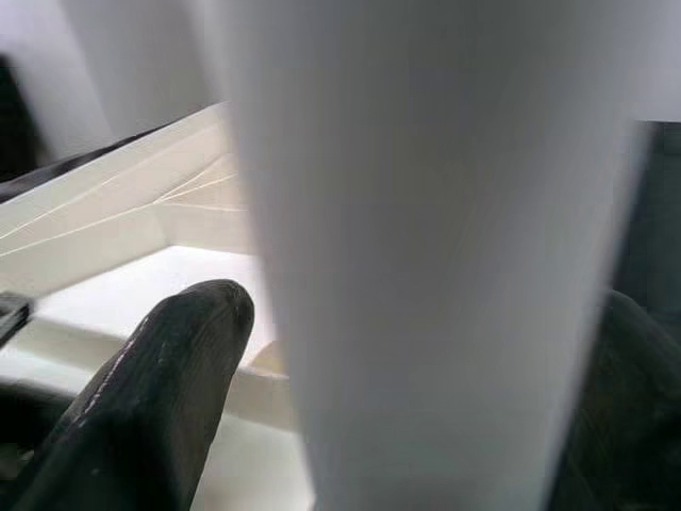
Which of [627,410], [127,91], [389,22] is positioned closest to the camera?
[389,22]

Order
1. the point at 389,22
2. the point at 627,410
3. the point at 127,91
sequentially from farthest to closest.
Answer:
the point at 127,91 > the point at 627,410 > the point at 389,22

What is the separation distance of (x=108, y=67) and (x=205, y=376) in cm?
95.9

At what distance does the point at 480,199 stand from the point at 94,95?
984 millimetres

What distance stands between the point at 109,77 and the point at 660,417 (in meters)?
0.998

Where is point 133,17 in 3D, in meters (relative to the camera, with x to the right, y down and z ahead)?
(-0.400, -0.447, 0.820)

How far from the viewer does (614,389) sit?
2.58 inches

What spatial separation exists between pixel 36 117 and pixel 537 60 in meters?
1.096

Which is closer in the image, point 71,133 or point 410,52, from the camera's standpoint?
point 410,52

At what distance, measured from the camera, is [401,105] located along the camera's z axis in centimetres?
4.6

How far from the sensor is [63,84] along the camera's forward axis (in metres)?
0.842

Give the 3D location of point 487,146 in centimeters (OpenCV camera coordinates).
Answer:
(1.6, -1.1, 4.7)

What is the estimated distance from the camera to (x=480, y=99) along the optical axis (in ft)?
0.147

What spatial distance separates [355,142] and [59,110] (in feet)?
3.407

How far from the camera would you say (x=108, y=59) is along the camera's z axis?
831 millimetres

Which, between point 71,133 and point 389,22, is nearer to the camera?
point 389,22

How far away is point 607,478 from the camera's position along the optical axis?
6.4 cm

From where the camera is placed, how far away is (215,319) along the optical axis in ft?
0.250

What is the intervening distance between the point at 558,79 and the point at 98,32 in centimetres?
99.2

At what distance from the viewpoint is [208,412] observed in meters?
0.069

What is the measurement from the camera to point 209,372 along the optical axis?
0.070 meters

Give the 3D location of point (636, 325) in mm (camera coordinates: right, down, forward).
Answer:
(46, 12, 68)
